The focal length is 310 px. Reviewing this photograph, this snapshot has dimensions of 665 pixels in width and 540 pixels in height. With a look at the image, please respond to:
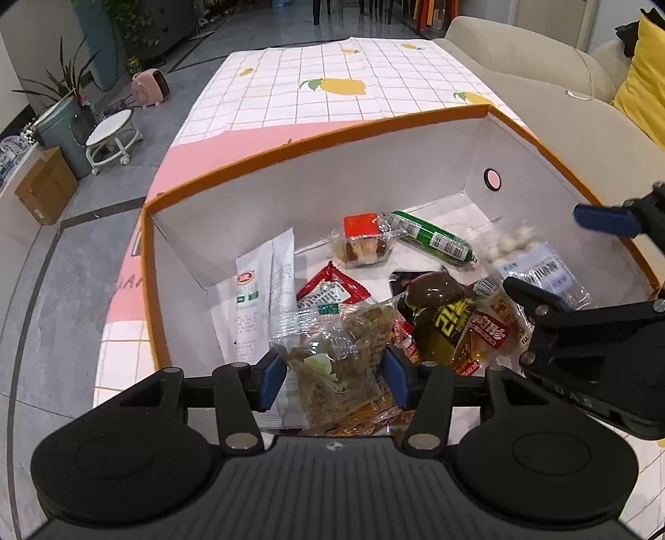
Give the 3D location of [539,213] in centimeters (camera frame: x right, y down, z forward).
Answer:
(17.9, -5.6, 22.4)

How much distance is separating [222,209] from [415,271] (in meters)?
0.158

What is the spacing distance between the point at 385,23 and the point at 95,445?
10.708 feet

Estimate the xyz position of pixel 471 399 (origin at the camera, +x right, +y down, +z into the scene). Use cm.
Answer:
(4.4, 4.0, 8.8)

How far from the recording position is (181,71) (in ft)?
5.643

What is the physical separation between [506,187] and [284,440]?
28.3 centimetres

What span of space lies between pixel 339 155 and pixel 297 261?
0.343 ft

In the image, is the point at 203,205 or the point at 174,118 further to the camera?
the point at 174,118

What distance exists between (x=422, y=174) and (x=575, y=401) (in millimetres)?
228

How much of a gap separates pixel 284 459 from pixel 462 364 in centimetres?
17.6

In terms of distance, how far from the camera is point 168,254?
0.638ft

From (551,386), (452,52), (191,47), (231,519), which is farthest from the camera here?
(191,47)

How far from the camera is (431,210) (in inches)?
11.80

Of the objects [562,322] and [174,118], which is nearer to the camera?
[562,322]

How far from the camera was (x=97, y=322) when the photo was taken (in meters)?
0.694

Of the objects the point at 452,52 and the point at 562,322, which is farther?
the point at 452,52

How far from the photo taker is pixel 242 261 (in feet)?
0.808

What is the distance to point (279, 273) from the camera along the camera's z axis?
213mm

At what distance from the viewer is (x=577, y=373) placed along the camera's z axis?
0.088 m

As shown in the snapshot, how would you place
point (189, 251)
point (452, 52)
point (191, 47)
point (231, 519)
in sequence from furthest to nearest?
point (191, 47) → point (452, 52) → point (189, 251) → point (231, 519)

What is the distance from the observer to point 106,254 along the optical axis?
32.31 inches

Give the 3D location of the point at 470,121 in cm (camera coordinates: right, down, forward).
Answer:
(11.8, -13.6, 22.7)

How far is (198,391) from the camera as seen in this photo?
0.087 meters
